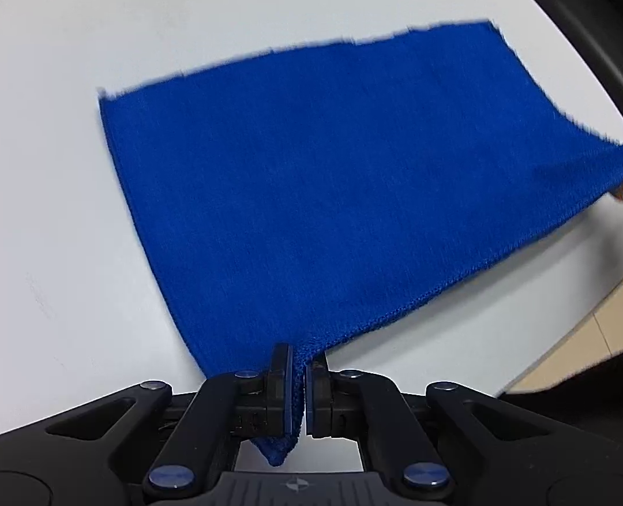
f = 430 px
whether the spot at pixel (214, 333) is farther from the viewer than the spot at pixel (524, 256)
Write 1 for yes and 0 for no.
Answer: 0
Is the separation between the blue towel at (318, 169) and the camera under 6 inches? Write 1 for yes and 0 for no.
Answer: 0
How far off is the blue towel at (318, 169) from the grey table at (0, 215) (inches)? Roughly is fine.
Answer: 7
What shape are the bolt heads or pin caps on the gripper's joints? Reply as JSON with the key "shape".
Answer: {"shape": "round"}
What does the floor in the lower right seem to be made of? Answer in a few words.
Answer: Beige tiles
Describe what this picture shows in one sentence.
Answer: A black two-fingered gripper is pinching one corner of a blue cloth that is spread out on a white surface.
What's the depth of the grey table at (0, 215) in this frame (inches)? Roughly is fine.
Answer: 8
